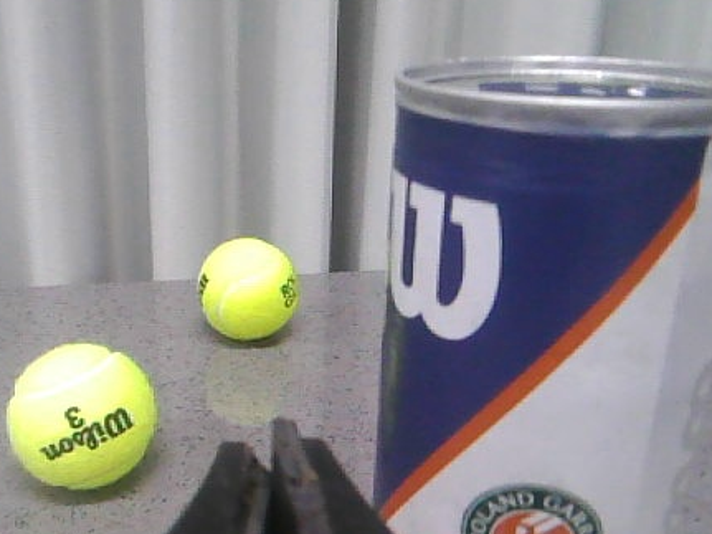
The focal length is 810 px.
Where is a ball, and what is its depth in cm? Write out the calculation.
Position in the image: (80, 412)
Edge pixels: (7, 415), (156, 415)
Span in the image = 156 - 7 = 149 px
Physical span ~ 6.6 cm
Depth = focal length * physical span / span in the image = 810 * 6.6 / 149 = 35.9 cm
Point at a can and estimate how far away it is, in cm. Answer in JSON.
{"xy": [572, 192], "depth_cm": 14.4}
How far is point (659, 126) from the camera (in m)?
0.14
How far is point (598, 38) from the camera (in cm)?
61.9
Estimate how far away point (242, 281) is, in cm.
50.8
